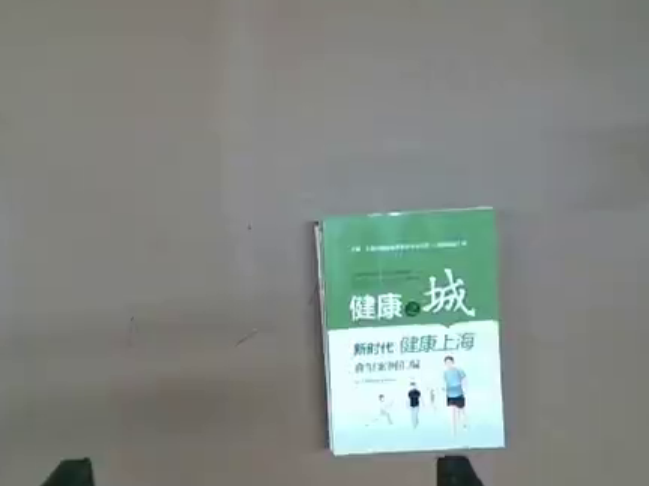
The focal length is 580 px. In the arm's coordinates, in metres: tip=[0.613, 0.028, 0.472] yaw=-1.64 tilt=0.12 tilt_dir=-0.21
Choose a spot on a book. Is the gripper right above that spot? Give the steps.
Book: at (409, 279)
Spot straight below the gripper: (289, 309)
Offset right in the image: about 0.121 m
Offset up in the image: about 0.032 m
Image right, in the arm's axes = (cos(yaw), sin(yaw)) = (cos(-1.64), sin(-1.64)) = (-0.069, -0.998)
Image up, in the arm's axes = (-sin(yaw), cos(yaw)) = (0.998, -0.069)
Move = offset right * image right + offset up * image up = 0.121 * (-0.069, -0.998) + 0.032 * (0.998, -0.069) = (0.024, -0.123) m
Goal = tip + move = (0.613, 0.028) + (0.024, -0.123) = (0.637, -0.095) m
Distance to move = sqrt(0.024^2 + (-0.123)^2) = 0.125 m
Lined up (within 0.02 m)? 0.125 >= 0.02, so no
